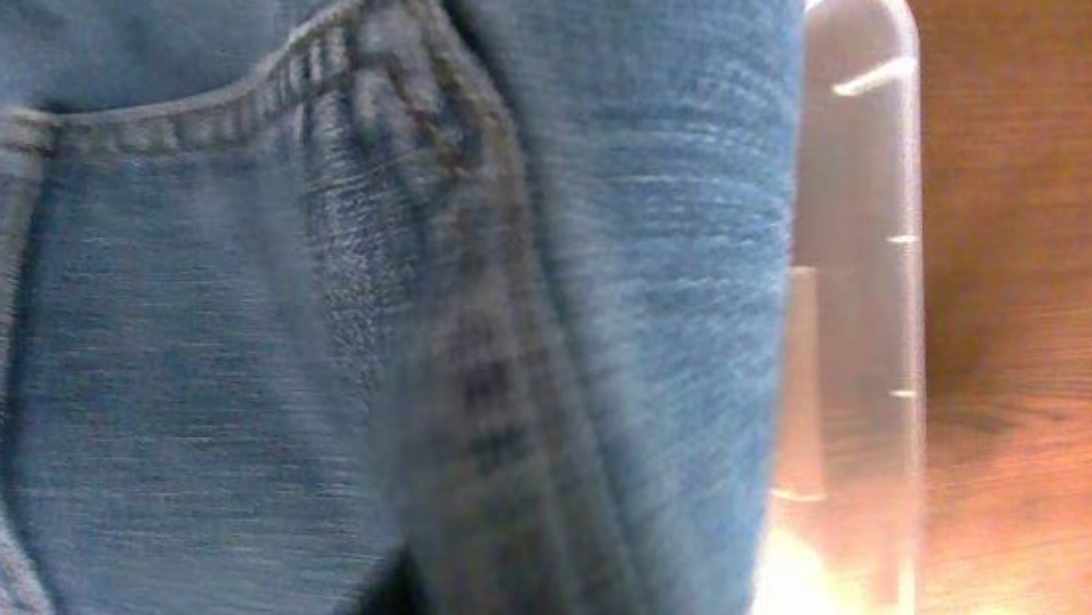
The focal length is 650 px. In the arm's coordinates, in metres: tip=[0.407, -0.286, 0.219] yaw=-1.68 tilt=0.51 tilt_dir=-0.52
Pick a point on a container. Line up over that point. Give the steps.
Container: at (859, 226)
Going straight down, the gripper lands at: (413, 418)
Gap right in the picture: about 0.145 m
Gap up in the picture: about 0.078 m
Picture right, in the arm's axes = (cos(yaw), sin(yaw)) = (cos(-1.68), sin(-1.68)) = (-0.109, -0.994)
Picture up, in the arm's axes = (-sin(yaw), cos(yaw)) = (0.994, -0.109)
Move = gap right * picture right + gap up * picture up = 0.145 * (-0.109, -0.994) + 0.078 * (0.994, -0.109) = (0.062, -0.153) m
Target = tip + move = (0.407, -0.286) + (0.062, -0.153) = (0.469, -0.439) m
Distance to move = sqrt(0.062^2 + (-0.153)^2) = 0.165 m
Already lined up (within 0.02 m)? 0.165 >= 0.02, so no
